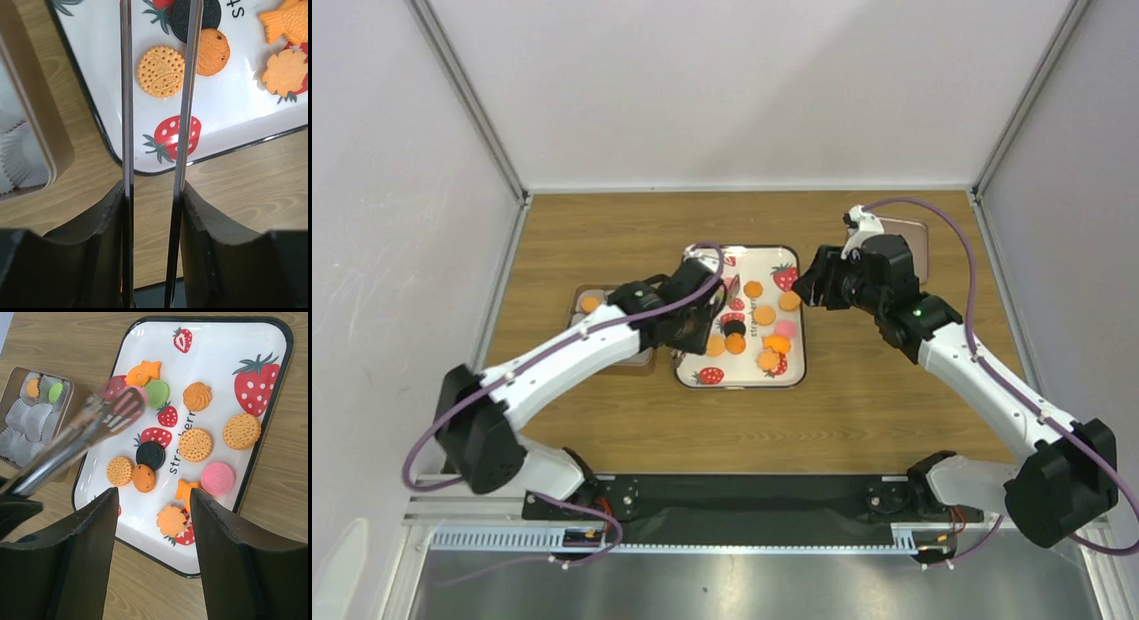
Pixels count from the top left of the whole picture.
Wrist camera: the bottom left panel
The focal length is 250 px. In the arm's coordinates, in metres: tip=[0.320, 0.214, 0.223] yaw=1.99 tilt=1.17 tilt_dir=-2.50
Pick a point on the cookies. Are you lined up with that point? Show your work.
Cookies: at (195, 444)
Going straight down, the gripper lands at: (224, 511)
Gap right in the image ~ -0.029 m
Gap up in the image ~ 0.090 m
Image right, in the arm's axes = (cos(yaw), sin(yaw)) = (cos(1.99), sin(1.99)) = (-0.407, 0.913)
Image up, in the arm's axes = (-sin(yaw), cos(yaw)) = (-0.913, -0.407)
Move = gap right * image right + gap up * image up = -0.029 * (-0.407, 0.913) + 0.090 * (-0.913, -0.407) = (-0.070, -0.063) m
Goal = tip + move = (0.320, 0.214) + (-0.070, -0.063) = (0.250, 0.151) m
Length of the move = sqrt((-0.070)**2 + (-0.063)**2) = 0.094 m
Lined up (within 0.02 m)? 0.094 >= 0.02, so no
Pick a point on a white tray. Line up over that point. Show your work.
White tray: at (220, 363)
Going straight down, the gripper lands at: (224, 511)
Gap right in the image ~ 0.013 m
Gap up in the image ~ 0.203 m
Image right, in the arm's axes = (cos(yaw), sin(yaw)) = (cos(1.99), sin(1.99)) = (-0.407, 0.913)
Image up, in the arm's axes = (-sin(yaw), cos(yaw)) = (-0.913, -0.407)
Move = gap right * image right + gap up * image up = 0.013 * (-0.407, 0.913) + 0.203 * (-0.913, -0.407) = (-0.191, -0.071) m
Goal = tip + move = (0.320, 0.214) + (-0.191, -0.071) = (0.129, 0.143) m
Length of the move = sqrt((-0.191)**2 + (-0.071)**2) = 0.204 m
Lined up to begin with (within 0.02 m)? 0.204 >= 0.02, so no
